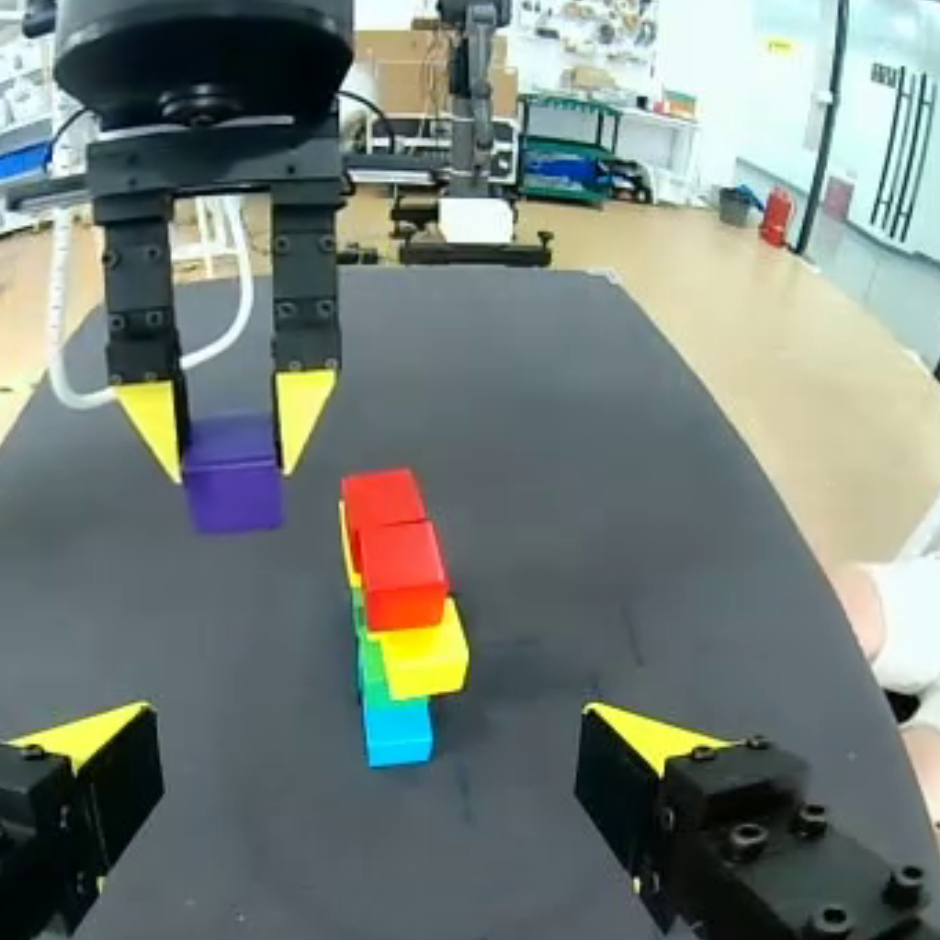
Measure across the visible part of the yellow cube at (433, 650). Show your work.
Real size ≈ 3.2 cm
Edges: (384, 665), (463, 642)
Size in the image = √((463 - 384)² + (665 - 642)²) = 82 px
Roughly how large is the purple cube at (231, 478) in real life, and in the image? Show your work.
Real size ≈ 3.9 cm
Edges: (225, 414), (237, 529)
Size in the image = √((237 - 225)² + (529 - 414)²) = 116 px
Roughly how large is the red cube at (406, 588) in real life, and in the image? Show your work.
Real size ≈ 3.9 cm
Edges: (406, 525), (406, 627)
Size in the image = 627 - 525 = 102 px
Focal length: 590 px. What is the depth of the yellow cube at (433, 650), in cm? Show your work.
Depth = focal length × real size / size in the image = 590 × 3.2 / 82 = 23.0 cm
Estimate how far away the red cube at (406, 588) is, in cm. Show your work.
Depth = focal length × real size / size in the image = 590 × 3.9 / 102 = 22.6 cm
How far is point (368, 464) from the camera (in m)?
0.43
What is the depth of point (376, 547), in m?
0.22
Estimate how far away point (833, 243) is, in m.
3.02
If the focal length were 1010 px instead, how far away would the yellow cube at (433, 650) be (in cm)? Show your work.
Depth = focal length × real size / size in the image = 1010 × 3.2 / 82 = 39.4 cm
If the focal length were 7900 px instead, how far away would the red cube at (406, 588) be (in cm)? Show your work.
Depth = focal length × real size / size in the image = 7900 × 3.9 / 102 = 302.1 cm
